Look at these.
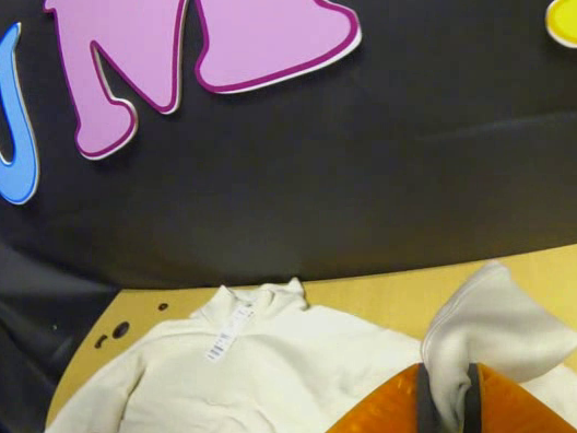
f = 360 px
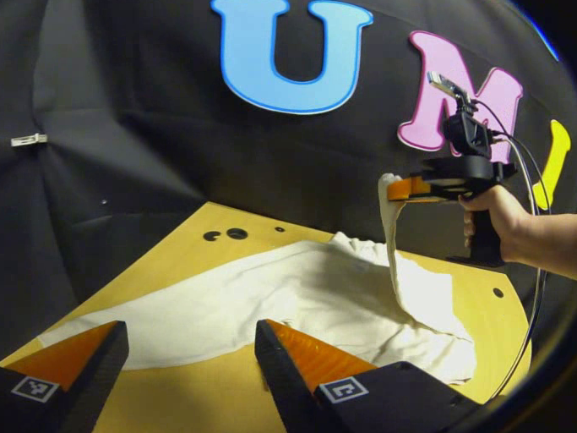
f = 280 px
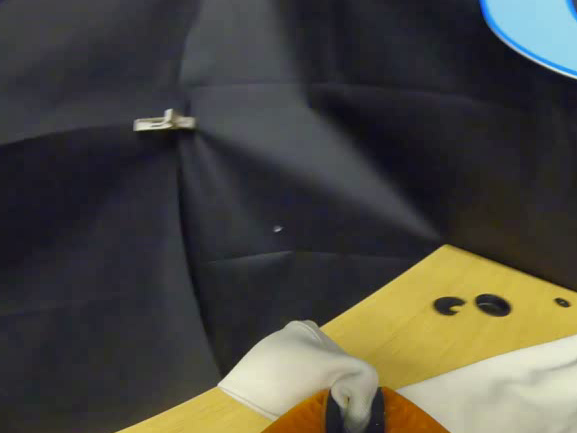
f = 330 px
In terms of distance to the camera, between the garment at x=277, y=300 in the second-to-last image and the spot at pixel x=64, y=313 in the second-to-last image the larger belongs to the spot at pixel x=64, y=313 in the second-to-last image.
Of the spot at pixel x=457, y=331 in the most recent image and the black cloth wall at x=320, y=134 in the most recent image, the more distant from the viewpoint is the black cloth wall at x=320, y=134 in the most recent image.
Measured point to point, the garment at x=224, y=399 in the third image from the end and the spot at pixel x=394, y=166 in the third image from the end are 14.5in apart.
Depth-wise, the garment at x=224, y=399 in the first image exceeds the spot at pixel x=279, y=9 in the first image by 5.6in.
